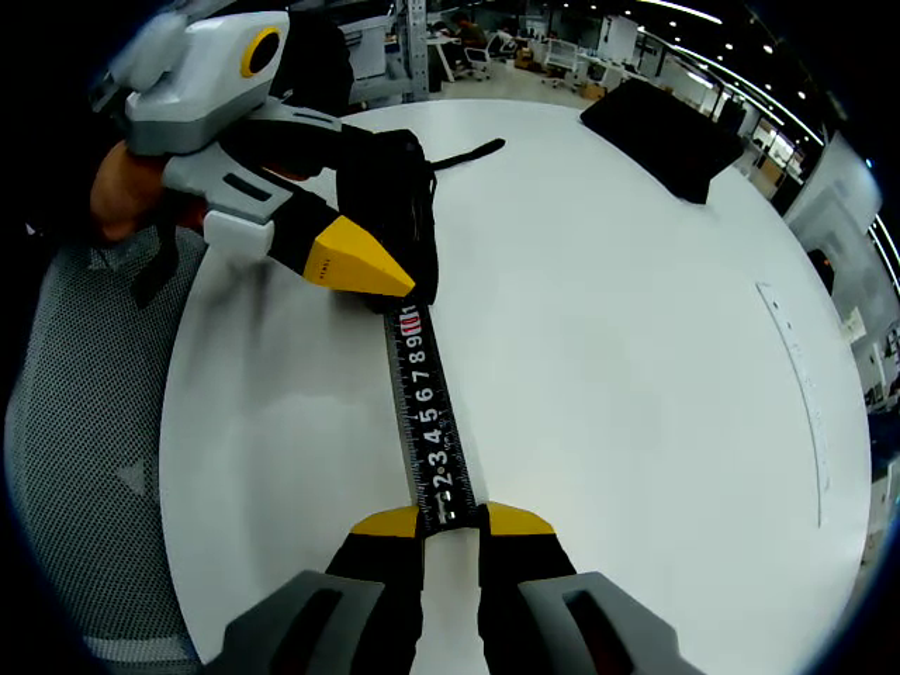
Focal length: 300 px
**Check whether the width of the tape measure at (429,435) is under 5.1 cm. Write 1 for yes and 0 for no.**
1

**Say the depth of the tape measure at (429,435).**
0.12 m

